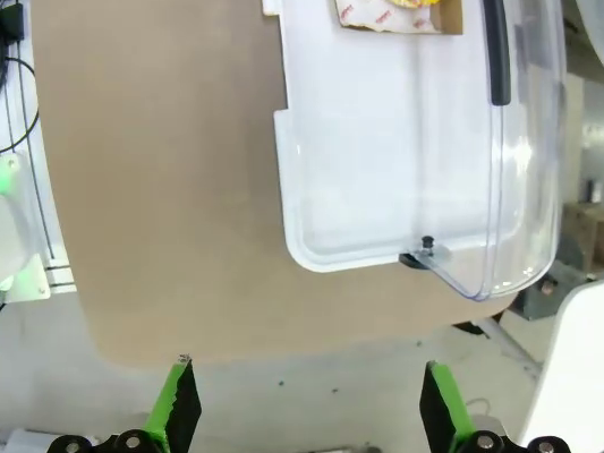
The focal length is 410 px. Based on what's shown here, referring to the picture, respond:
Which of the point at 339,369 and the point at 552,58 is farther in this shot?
the point at 339,369

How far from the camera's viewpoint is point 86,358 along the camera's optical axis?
1.45 meters

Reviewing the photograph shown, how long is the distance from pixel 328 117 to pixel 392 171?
0.10m

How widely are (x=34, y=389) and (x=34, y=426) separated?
0.26m

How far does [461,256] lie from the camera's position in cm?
48.3

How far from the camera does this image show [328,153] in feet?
1.44

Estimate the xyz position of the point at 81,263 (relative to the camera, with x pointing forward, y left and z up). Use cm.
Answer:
(43.5, 26.0, -4.0)

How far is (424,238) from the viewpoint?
1.464ft

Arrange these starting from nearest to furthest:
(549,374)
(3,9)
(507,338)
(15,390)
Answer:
(3,9) → (549,374) → (507,338) → (15,390)

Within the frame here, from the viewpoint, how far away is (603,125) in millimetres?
1424

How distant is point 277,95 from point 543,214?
0.936 ft

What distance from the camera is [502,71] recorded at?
24.6cm

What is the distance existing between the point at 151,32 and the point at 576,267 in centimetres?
140.9

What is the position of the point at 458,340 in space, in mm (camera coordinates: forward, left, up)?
(1745, -722, -512)

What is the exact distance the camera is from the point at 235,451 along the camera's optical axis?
70.05 inches

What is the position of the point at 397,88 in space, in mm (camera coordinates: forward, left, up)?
(430, -105, 152)

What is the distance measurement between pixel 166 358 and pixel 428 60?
1.585 feet

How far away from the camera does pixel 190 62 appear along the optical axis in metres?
0.39

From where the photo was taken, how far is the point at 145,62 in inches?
15.17

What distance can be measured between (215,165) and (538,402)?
75.9 centimetres

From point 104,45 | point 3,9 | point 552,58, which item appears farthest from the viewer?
point 3,9

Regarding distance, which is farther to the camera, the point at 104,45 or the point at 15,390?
the point at 15,390

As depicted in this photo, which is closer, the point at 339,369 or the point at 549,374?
the point at 549,374
